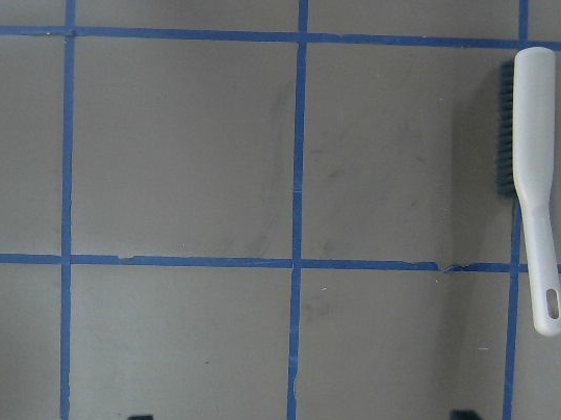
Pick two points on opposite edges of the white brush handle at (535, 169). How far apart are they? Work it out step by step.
Real size ≈ 26.8 cm
Endpoints: (531, 48), (541, 333)
Size in pixels = √((541 - 531)² + (333 - 48)²) = 285 px
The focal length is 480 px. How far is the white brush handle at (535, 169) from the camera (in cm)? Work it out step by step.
Distance from the camera = focal length × real size / size in pixels = 480 × 26.8 / 285 = 45.1 cm
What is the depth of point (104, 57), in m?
0.497
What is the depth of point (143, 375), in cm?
51.5
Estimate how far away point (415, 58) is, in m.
0.503
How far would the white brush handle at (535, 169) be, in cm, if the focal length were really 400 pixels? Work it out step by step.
Distance from the camera = focal length × real size / size in pixels = 400 × 26.8 / 285 = 37.6 cm
